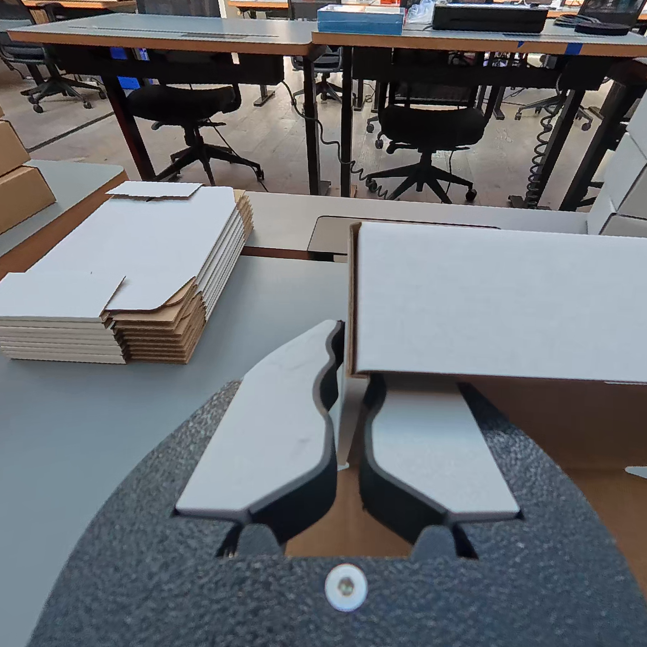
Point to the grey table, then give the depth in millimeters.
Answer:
[50,453], 249 millimeters

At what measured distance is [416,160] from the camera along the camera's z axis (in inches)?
107.33

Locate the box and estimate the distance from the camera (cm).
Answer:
(559, 307), 8.6 cm

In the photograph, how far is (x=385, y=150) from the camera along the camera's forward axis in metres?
2.87

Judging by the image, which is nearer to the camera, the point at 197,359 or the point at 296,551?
the point at 296,551

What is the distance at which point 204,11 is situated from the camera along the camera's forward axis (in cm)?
206.5

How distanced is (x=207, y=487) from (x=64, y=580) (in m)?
0.02

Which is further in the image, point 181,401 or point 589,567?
point 181,401

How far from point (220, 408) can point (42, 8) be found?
4.98 metres

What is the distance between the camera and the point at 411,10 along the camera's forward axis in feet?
5.41

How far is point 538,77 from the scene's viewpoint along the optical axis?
1.33 m

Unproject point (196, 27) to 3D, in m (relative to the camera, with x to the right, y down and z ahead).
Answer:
(-0.543, -1.275, 1.674)

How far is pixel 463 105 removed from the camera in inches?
78.03

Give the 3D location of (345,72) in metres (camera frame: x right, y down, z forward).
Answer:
(0.111, -1.104, 1.634)

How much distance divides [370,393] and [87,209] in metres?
0.54

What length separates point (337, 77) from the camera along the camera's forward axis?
15.570ft

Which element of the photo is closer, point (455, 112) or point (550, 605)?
point (550, 605)

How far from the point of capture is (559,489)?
60mm

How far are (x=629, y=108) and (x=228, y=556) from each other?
212.4 cm
